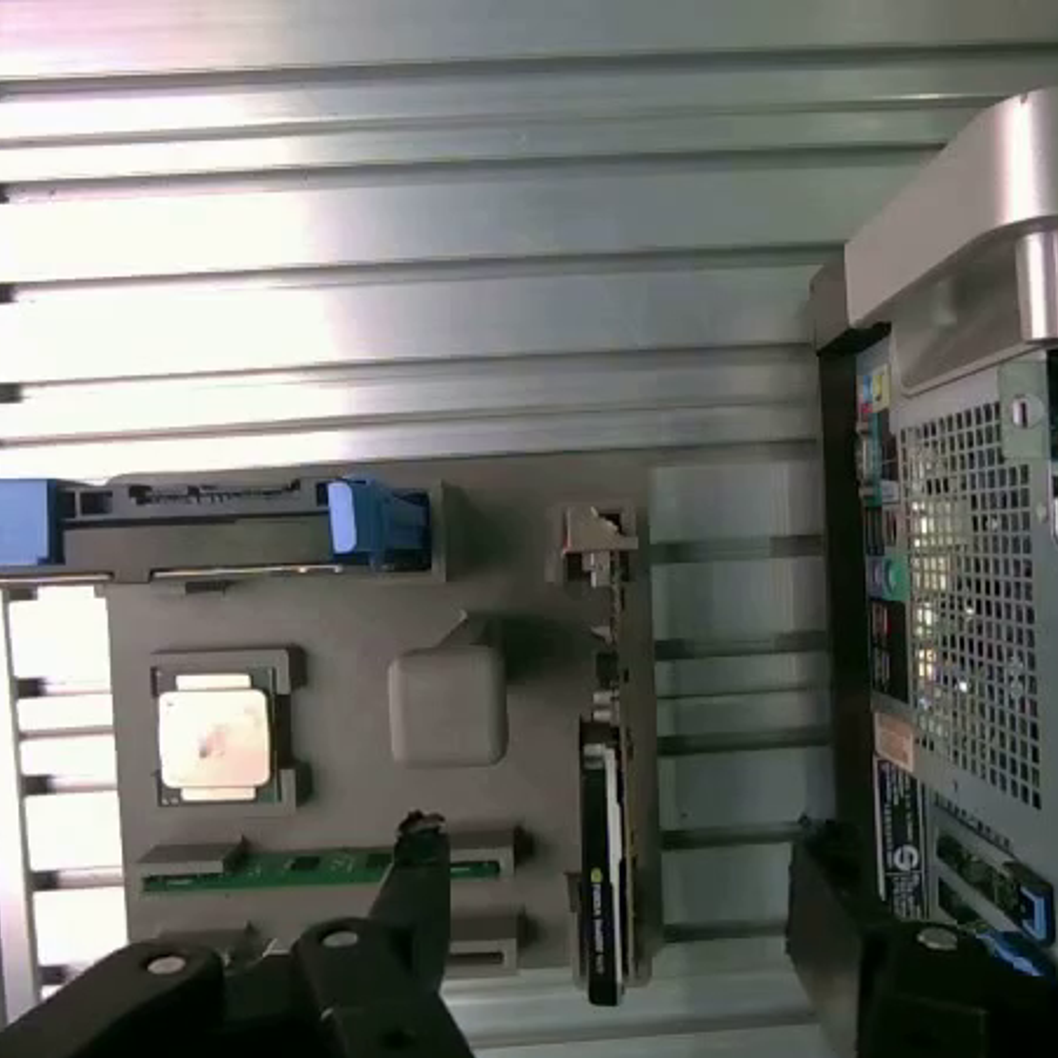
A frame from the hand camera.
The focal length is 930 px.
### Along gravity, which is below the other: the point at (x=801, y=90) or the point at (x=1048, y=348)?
point at (x=801, y=90)

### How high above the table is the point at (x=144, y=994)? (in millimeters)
291

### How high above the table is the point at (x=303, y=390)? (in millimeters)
0

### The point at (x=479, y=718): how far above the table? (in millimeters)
147

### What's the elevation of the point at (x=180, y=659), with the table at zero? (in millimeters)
19

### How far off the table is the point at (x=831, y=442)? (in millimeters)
17

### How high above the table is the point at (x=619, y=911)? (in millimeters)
80

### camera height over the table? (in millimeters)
379

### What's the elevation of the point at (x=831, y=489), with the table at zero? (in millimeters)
17

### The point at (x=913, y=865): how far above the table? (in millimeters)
16

